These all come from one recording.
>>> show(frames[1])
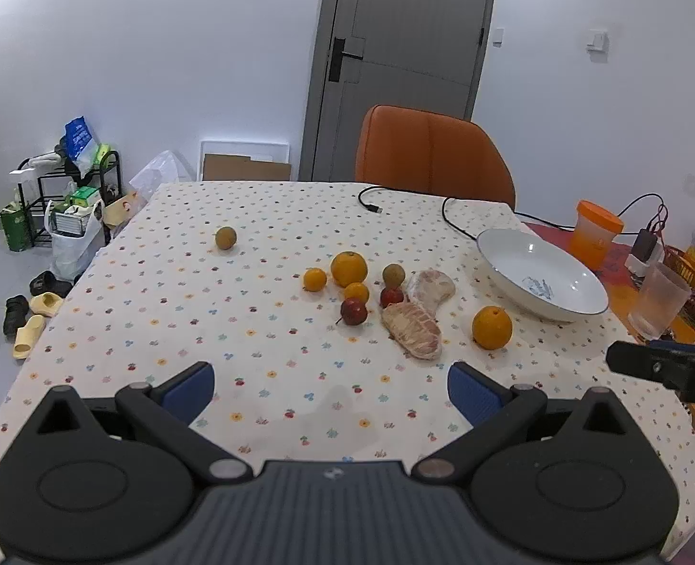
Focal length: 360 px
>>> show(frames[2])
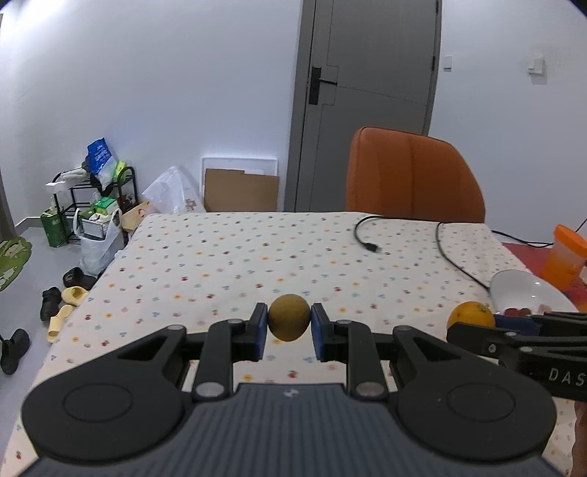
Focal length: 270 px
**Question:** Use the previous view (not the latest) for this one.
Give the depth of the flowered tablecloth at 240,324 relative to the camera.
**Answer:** Around 30.3 centimeters.

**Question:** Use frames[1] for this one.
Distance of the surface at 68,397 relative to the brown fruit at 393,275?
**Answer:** Around 33.9 centimeters.

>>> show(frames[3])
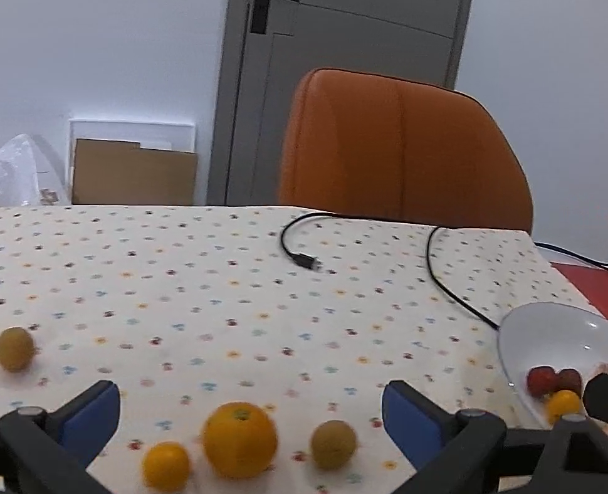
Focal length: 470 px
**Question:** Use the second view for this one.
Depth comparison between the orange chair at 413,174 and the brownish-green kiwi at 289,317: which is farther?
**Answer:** The orange chair.

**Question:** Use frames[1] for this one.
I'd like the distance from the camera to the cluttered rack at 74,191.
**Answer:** Around 138.8 centimeters.

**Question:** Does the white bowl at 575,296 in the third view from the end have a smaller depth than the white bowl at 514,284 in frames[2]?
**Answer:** No.

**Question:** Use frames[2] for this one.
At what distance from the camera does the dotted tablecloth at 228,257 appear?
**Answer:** Around 34.9 centimeters.

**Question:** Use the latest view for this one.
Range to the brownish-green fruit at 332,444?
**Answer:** Around 22.7 centimeters.

